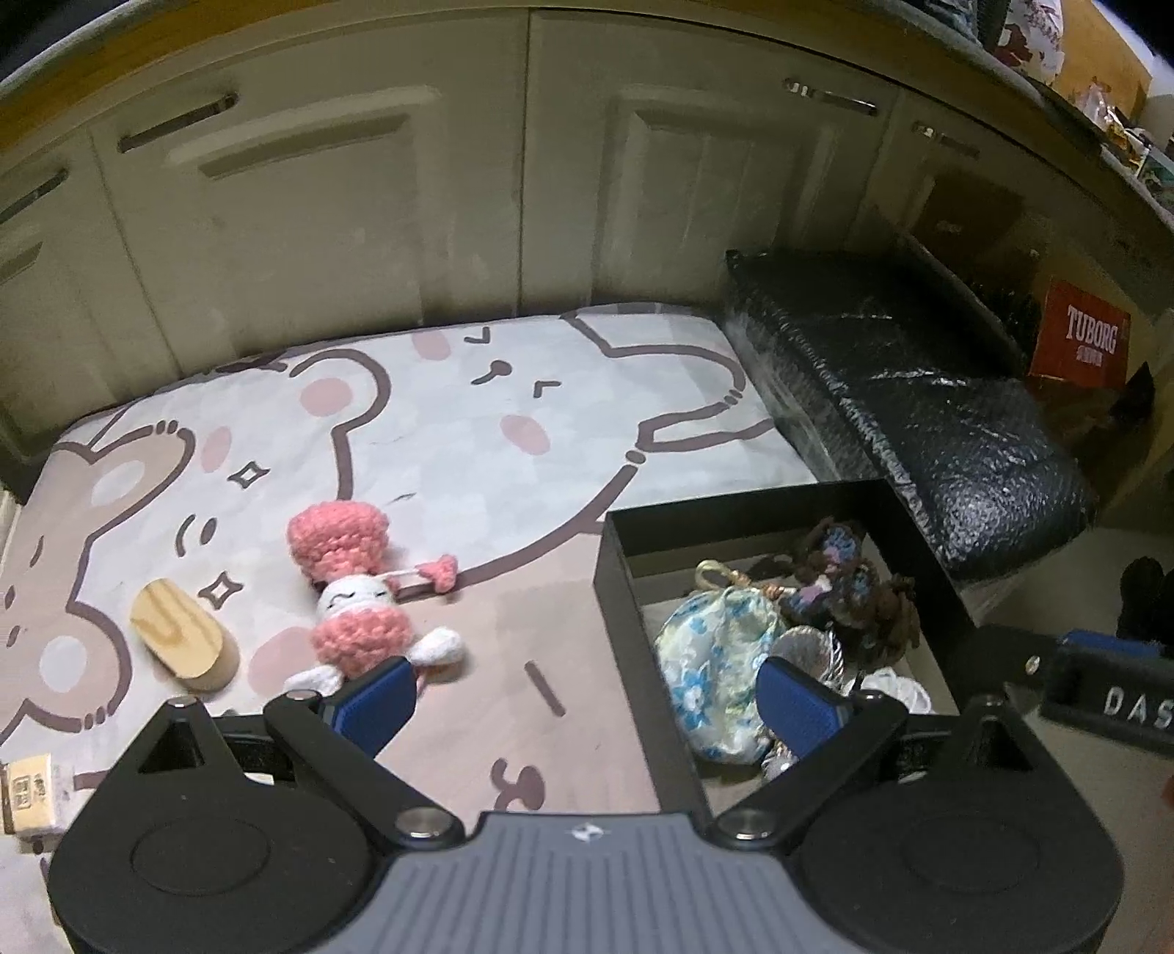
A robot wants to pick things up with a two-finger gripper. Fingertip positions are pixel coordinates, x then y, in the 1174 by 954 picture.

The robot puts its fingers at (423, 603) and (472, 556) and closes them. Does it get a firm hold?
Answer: Yes

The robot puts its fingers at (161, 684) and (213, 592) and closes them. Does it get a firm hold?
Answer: Yes

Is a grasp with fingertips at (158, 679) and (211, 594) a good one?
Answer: Yes

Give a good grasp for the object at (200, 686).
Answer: [[159, 677], [214, 599]]

